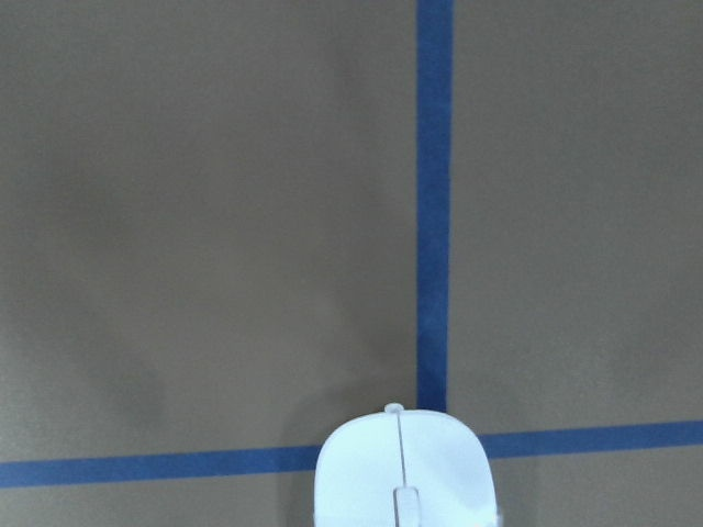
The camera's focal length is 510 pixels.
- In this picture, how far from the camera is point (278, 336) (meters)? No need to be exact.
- 0.16 m
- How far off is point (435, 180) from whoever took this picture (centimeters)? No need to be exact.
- 15 cm
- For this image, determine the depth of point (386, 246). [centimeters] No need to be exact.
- 15 cm
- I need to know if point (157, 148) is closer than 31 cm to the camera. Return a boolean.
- true
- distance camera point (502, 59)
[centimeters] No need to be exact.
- 14 cm
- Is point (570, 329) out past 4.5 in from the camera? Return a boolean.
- true
